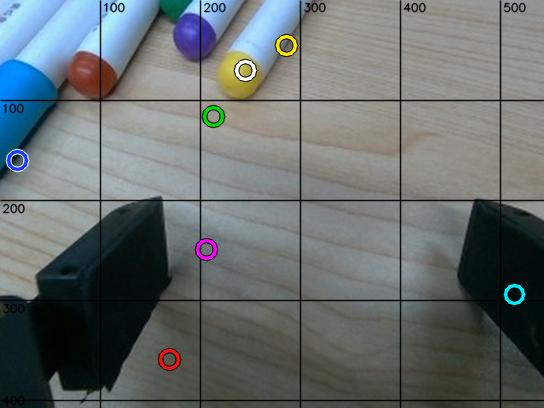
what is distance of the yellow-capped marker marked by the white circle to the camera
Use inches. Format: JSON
{"result_in": 4.8}
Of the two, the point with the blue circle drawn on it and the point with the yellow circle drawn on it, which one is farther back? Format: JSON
{"result": "point with the yellow circle drawn on it"}
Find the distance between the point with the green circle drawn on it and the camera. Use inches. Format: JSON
{"result_in": 5.1}
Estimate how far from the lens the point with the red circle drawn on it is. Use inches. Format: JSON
{"result_in": 3.7}
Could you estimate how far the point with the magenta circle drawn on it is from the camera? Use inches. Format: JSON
{"result_in": 4.2}
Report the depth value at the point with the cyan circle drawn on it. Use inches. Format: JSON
{"result_in": 2.9}
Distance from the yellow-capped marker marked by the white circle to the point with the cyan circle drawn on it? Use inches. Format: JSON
{"result_in": 3.9}
